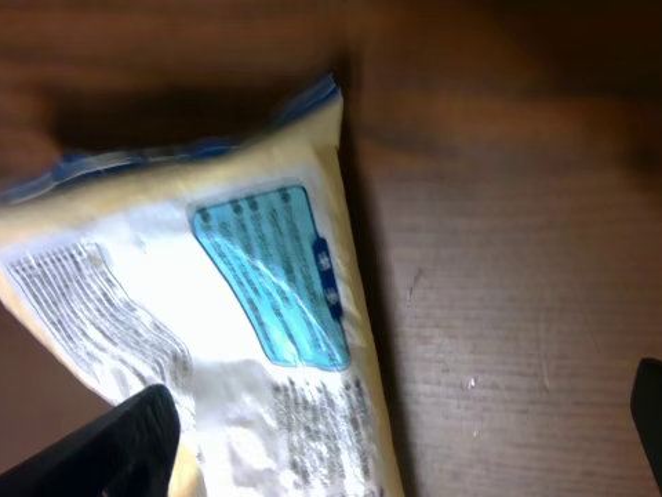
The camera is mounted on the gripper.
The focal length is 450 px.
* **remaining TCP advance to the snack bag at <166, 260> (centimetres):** 5.7
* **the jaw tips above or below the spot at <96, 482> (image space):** above
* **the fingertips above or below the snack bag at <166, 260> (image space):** below
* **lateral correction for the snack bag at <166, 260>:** left
